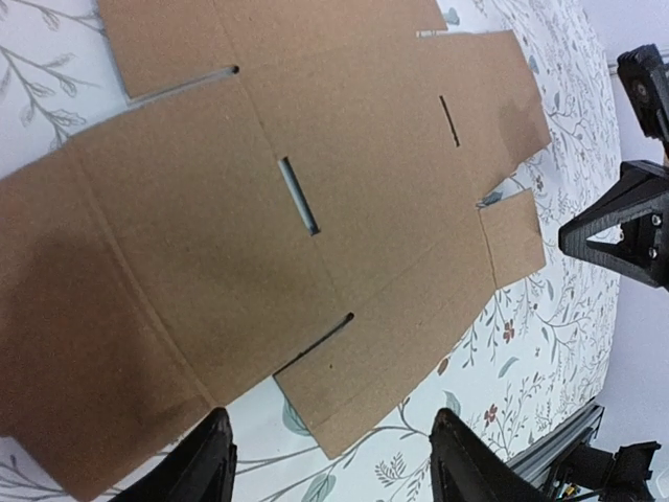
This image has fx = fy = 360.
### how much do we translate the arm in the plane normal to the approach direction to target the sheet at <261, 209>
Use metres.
Left 0.025 m; up 0.047 m.

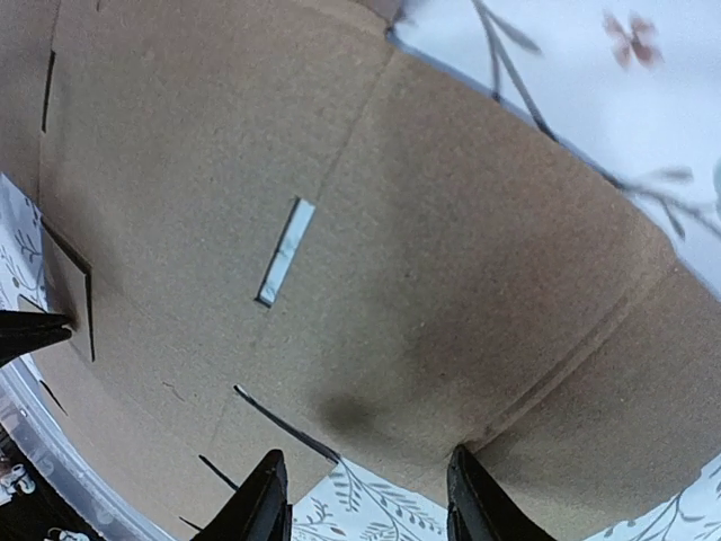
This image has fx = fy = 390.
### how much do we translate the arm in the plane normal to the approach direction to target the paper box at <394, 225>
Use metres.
Right 0.005 m; up 0.063 m.

